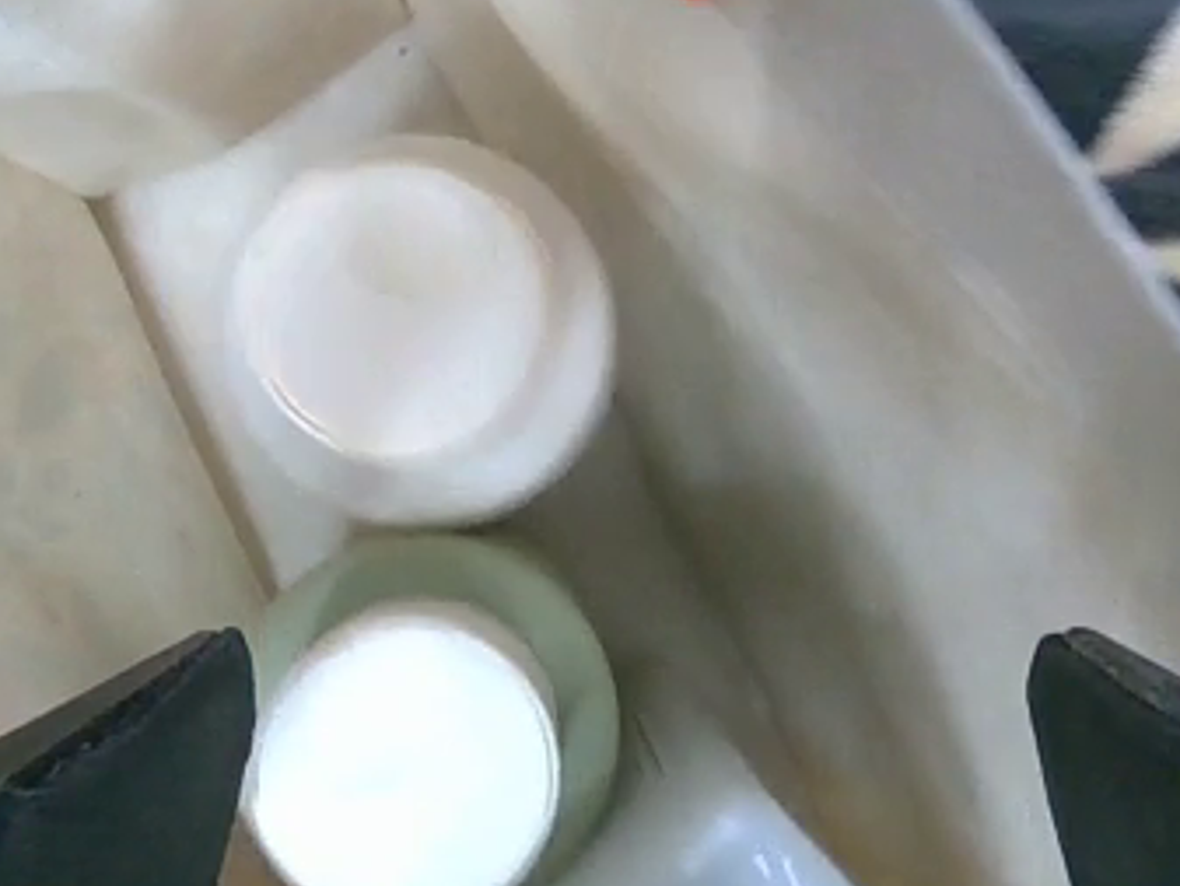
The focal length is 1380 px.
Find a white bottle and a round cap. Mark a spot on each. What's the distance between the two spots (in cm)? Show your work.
White bottle: at (414, 306), depth ≈ 21.0 cm
Round cap: at (400, 810), depth ≈ 20.8 cm
Difference in the image plane ≈ 7.7 cm
Depth difference = 21.0 - 20.8 = 0.2 cm
Straight-line distance = √(difference in the image plane² + depth difference²) = √(7.7² + 0.2²) = 7.7 cm
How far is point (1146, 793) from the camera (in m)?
0.117
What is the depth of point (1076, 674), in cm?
13.6
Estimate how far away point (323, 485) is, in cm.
22.6
